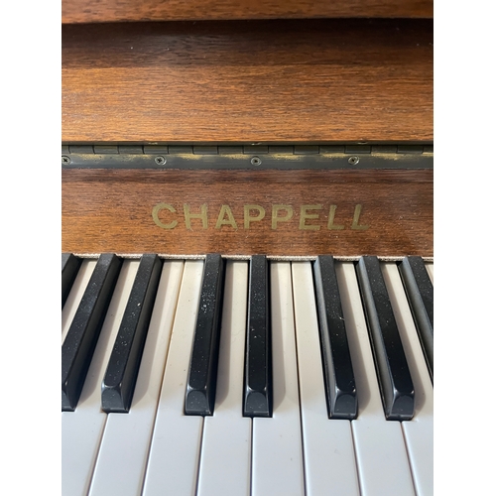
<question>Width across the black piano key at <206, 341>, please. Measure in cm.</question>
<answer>The black piano key at <206, 341>: about 1.3 centimetres.</answer>
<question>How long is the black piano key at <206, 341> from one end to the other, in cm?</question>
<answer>close to 8.4 centimetres</answer>
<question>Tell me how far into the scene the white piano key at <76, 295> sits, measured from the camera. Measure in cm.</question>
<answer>Depth: 44.4 centimetres.</answer>
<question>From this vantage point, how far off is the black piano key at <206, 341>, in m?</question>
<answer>It's 0.399 metres away.</answer>
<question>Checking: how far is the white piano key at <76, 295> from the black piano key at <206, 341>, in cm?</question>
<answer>9.4 centimetres</answer>
